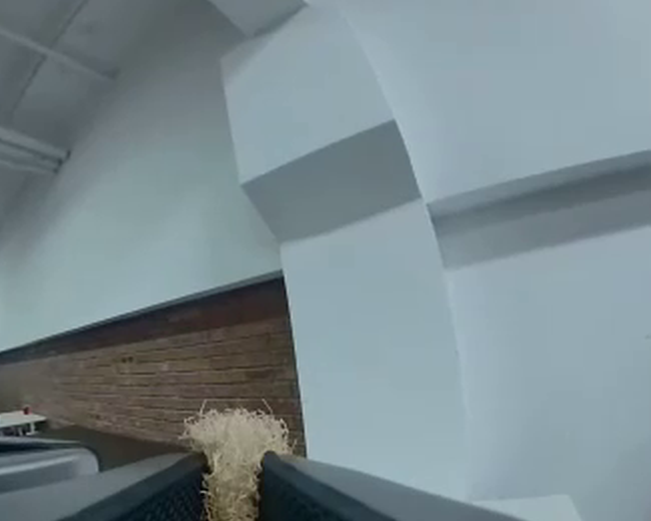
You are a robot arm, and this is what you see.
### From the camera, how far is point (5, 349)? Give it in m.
1.84 m.

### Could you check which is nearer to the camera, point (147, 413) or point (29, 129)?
Point (147, 413).

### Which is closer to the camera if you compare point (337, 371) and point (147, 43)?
Point (337, 371).

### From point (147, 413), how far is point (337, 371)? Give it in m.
1.14 m.

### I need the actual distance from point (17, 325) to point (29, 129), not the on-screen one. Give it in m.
1.78 m.

